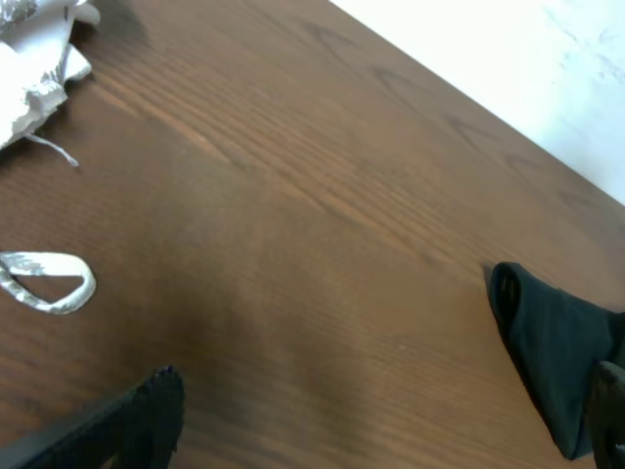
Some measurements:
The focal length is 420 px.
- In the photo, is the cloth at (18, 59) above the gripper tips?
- yes
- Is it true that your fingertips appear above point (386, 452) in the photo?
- yes
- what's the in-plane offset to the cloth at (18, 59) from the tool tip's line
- 0.160 m left and 0.060 m up
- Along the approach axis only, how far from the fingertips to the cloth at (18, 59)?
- 0.132 m
